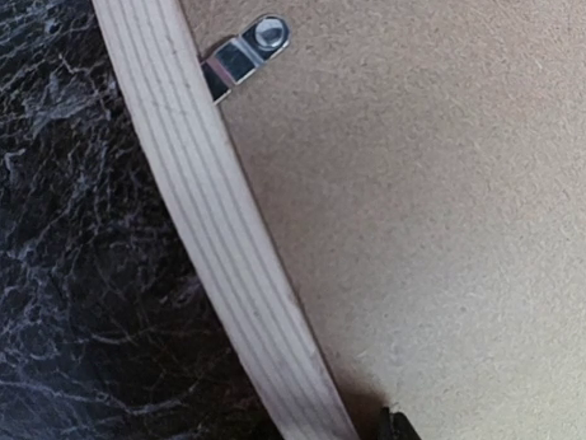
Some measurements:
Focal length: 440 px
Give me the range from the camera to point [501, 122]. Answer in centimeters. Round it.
9 cm or so.
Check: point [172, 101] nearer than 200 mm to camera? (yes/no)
yes
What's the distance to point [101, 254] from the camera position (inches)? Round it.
It's 4 in away.
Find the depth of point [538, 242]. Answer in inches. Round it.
Around 4 in.
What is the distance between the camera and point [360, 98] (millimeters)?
Estimated at 89 mm.
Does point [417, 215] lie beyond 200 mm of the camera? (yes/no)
no
